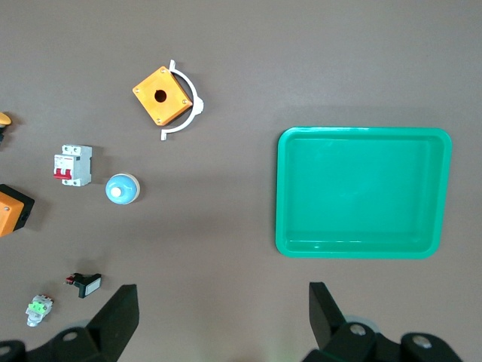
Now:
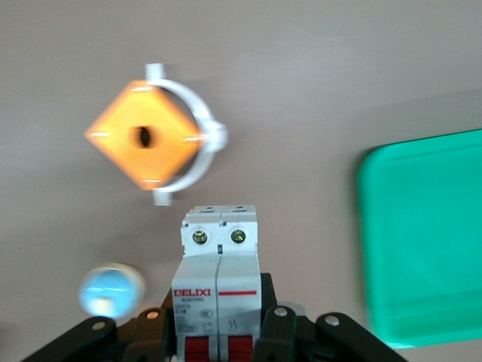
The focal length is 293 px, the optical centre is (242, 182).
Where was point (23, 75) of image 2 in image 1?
[101, 54]
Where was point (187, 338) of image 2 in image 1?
moved
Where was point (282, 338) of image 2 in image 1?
on the gripper
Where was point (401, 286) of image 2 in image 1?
[297, 221]
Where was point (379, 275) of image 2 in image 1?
[283, 209]
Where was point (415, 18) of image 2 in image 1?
[319, 62]
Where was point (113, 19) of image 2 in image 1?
[156, 33]
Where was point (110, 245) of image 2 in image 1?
[126, 160]
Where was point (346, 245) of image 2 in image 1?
[266, 187]
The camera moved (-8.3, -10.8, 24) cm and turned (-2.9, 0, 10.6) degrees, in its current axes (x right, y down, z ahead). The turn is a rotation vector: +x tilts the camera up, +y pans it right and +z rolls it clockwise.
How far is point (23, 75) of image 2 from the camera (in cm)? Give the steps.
In image 1: (101, 54)
Lens distortion: small
With the camera's turn undone = (101, 54) rotated by (2.9, 0, -10.6) degrees = (75, 65)
Shift in x = 75 − 23 = 52 px
Pixels from centre = 75 − 242 = -167 px
Depth = (focal length × move right − pixels from centre × move ahead) ÷ shift = (293 × (-8.3) − (-167) × 24) ÷ 52 = (-2431.9 − (-4008)) ÷ 52 = 1576.1 ÷ 52 = 30.3 cm
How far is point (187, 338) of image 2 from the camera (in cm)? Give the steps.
In image 1: it moved, so can't triangulate
Depth by eye ≈ 11.8 cm
